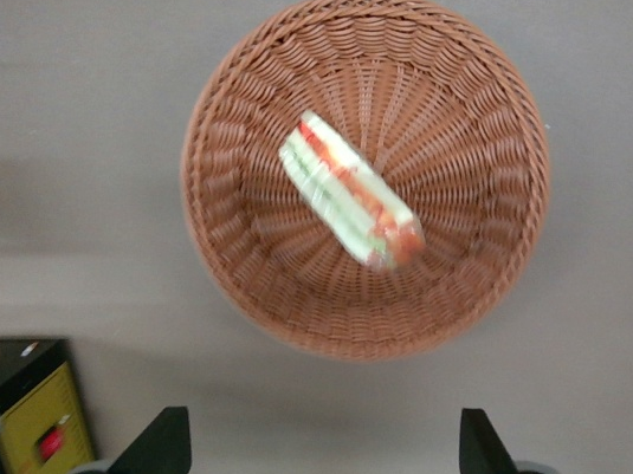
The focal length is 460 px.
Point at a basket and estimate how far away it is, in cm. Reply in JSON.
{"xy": [478, 119], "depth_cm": 38.5}
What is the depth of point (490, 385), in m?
0.487
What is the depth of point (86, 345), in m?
0.479
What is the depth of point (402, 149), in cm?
39.4
